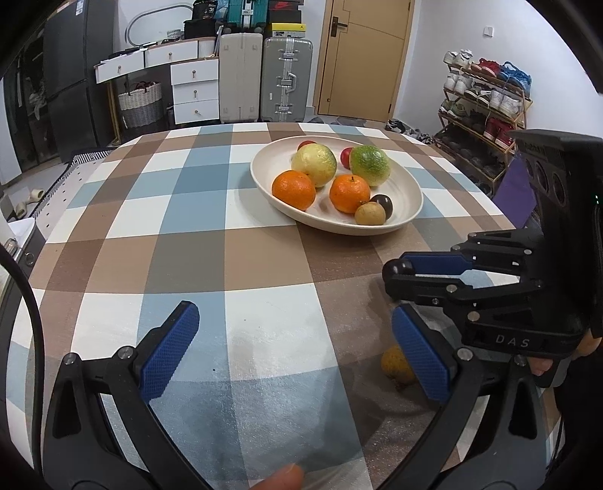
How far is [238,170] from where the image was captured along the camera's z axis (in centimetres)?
29.5

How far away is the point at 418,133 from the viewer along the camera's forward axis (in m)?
1.870

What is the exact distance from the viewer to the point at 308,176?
0.237 m

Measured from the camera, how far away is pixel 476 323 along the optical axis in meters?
0.077

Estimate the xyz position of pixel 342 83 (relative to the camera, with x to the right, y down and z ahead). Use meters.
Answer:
(0.508, -1.642, 2.056)

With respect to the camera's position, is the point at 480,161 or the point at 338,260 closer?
the point at 338,260

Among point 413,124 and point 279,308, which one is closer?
point 279,308

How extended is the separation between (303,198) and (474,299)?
0.160 m

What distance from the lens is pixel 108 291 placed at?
5.38 inches

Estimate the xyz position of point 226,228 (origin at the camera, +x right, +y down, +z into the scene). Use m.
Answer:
(-0.064, -0.007, 0.207)

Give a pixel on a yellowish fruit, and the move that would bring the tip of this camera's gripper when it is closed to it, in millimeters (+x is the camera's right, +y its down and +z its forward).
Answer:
(396, 364), offset (61, 42, -16)

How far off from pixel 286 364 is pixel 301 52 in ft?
6.086

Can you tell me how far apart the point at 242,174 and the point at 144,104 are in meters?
1.766

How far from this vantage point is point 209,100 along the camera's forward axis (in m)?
1.485

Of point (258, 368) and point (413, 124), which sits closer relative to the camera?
point (258, 368)

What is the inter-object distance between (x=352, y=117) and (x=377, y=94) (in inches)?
17.52

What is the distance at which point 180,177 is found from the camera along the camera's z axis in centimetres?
27.0

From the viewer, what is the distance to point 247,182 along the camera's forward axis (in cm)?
27.4
